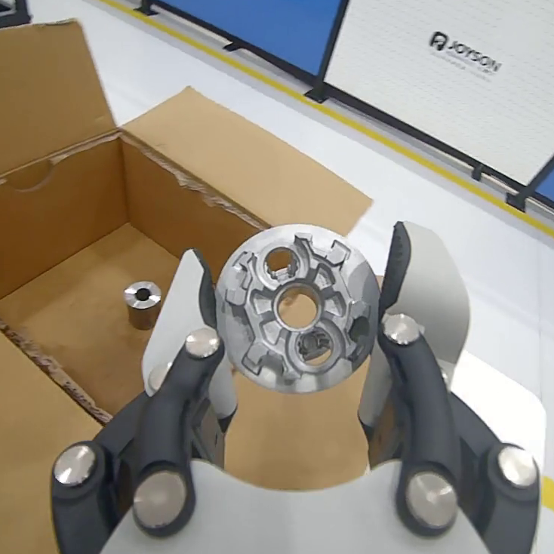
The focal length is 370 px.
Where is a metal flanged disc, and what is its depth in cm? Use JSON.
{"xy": [275, 291], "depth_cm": 11.7}
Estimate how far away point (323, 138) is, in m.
2.053
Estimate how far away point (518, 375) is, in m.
1.298
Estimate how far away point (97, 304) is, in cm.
43.9
